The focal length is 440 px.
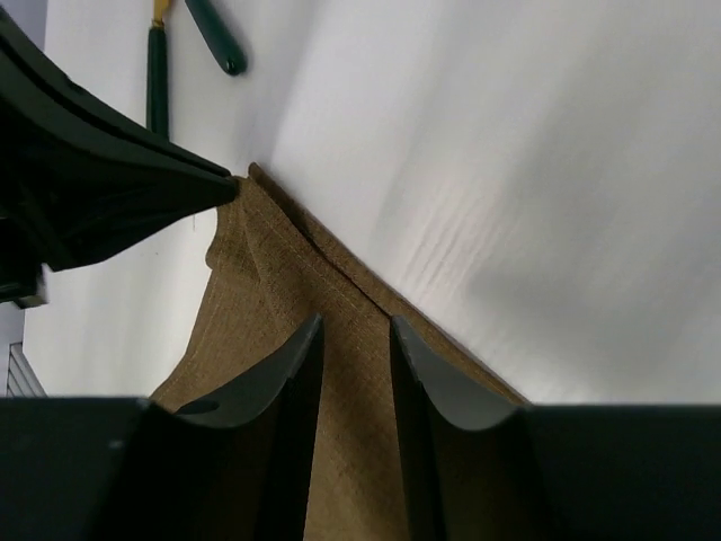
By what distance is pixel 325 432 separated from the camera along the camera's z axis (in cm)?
21.8

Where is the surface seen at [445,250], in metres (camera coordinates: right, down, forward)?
(0.034, -0.008, 0.181)

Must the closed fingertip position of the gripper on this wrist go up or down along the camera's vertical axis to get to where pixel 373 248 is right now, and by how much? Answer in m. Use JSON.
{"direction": "up", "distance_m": 0.028}

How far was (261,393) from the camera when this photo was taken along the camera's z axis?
8.1 centimetres

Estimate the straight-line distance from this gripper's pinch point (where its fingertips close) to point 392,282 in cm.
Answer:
5.3

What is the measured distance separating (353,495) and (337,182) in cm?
15.0

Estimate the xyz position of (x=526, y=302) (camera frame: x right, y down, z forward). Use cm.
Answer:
(6.1, 1.2, 16.4)

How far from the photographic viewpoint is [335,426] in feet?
0.70

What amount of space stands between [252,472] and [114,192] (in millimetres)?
165

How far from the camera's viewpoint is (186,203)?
8.26 inches

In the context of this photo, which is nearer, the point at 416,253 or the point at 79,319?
the point at 416,253

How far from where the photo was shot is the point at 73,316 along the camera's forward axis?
42.6 cm

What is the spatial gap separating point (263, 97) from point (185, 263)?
0.13 m

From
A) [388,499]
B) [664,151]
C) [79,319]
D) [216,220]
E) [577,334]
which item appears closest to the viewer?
[664,151]

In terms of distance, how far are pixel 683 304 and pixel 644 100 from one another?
6.4 centimetres

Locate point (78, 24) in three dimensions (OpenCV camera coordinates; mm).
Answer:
(-223, -193, 344)

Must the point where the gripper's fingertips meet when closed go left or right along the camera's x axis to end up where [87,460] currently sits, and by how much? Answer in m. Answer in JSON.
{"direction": "left", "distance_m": 0.017}

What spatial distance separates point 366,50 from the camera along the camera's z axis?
7.52 inches

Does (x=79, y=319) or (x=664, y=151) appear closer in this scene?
(x=664, y=151)

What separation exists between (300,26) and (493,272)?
14.9cm

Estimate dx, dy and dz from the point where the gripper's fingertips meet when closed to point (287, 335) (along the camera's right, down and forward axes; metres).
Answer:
(-0.036, 0.016, 0.079)

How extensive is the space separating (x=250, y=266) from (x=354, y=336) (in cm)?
7.9

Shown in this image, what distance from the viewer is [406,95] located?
7.19 inches

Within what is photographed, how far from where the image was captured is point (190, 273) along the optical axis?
0.29 metres

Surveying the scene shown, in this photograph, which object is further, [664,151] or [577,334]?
[577,334]

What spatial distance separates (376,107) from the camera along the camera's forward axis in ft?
0.63

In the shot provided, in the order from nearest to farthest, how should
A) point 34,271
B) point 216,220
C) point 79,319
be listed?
1. point 34,271
2. point 216,220
3. point 79,319
